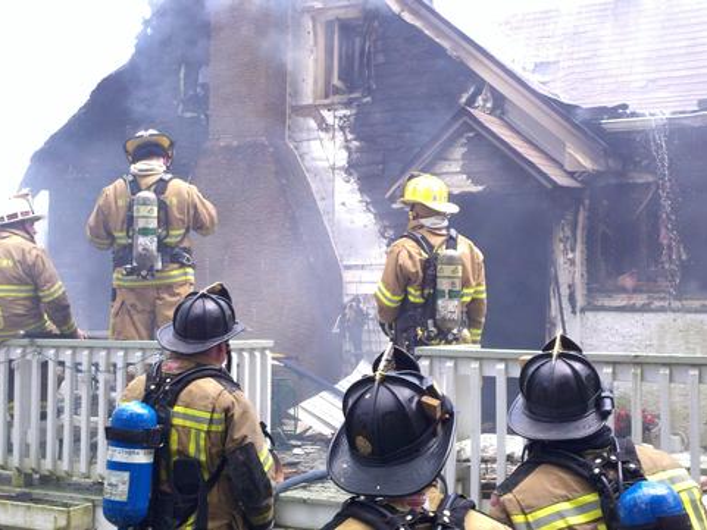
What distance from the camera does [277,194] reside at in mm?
12383

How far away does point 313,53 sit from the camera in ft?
42.3

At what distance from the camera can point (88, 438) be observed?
19.8ft

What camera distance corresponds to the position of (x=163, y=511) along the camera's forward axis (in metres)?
3.89

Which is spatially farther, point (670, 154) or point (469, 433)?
point (670, 154)

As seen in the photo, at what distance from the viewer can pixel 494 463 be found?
600 cm

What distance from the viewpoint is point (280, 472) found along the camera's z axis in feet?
15.5

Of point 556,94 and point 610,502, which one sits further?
point 556,94

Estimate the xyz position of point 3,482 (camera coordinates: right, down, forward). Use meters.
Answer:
(-2.41, 1.50, 6.39)

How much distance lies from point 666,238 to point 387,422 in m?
8.52

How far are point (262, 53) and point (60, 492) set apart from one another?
7.93m

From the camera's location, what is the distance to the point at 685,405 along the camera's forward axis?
31.6ft

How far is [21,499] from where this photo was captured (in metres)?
6.06

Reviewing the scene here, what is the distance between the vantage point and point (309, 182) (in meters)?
12.6

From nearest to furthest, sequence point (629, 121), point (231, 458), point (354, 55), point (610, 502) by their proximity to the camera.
1. point (610, 502)
2. point (231, 458)
3. point (629, 121)
4. point (354, 55)

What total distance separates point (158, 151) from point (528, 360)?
4.37m

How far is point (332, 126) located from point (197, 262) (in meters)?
2.65

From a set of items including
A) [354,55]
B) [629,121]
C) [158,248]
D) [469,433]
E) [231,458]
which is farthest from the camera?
[354,55]

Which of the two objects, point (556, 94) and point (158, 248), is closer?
point (158, 248)

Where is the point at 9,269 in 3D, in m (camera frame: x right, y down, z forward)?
(-2.39, 0.03, 6.47)

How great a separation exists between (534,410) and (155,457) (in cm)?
169

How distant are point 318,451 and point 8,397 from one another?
7.63ft

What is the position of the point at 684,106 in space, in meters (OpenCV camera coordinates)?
(3.59, -1.72, 10.21)
